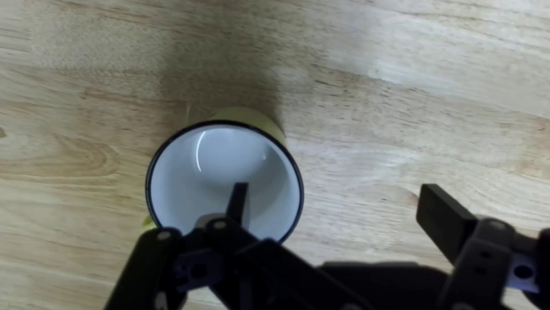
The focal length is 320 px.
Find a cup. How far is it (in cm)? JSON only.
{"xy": [228, 151], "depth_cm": 26.6}
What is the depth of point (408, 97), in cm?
26.1
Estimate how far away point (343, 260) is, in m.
0.311
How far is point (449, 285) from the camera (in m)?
0.077
